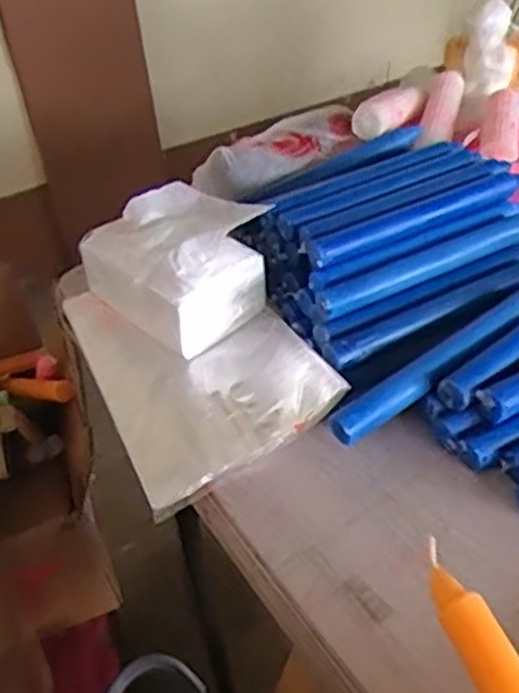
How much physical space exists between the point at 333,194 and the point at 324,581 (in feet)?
1.068

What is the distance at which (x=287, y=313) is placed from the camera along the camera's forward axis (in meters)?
0.608

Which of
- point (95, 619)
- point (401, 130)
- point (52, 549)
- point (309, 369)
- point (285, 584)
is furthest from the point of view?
point (95, 619)

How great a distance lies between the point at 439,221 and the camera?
0.605 meters

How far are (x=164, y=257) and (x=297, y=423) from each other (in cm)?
16.9

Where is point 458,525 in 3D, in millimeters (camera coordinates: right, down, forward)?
(119, 107, 453)

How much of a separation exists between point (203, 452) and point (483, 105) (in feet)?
1.662

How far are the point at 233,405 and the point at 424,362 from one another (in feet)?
0.450

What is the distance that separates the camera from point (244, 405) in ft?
1.772

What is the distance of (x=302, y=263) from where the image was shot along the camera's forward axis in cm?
61.1

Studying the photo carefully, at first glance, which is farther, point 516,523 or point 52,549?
point 52,549

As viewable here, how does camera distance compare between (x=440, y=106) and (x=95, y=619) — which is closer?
(x=440, y=106)

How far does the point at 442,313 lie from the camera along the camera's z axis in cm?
55.1

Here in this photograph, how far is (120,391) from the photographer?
1.880ft

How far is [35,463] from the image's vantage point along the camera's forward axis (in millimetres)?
874

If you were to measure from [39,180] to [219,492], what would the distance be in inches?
68.52

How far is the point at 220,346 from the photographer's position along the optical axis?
1.941 ft

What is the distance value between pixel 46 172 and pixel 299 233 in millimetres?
1641

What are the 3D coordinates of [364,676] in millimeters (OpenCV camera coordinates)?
(55, 173, 396)

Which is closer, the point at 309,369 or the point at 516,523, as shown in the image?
the point at 516,523

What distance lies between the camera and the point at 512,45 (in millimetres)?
790

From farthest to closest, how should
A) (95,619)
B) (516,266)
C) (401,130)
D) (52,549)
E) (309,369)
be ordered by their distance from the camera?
(95,619)
(52,549)
(401,130)
(516,266)
(309,369)

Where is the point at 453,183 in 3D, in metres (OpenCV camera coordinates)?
(0.161, -0.136, 0.629)
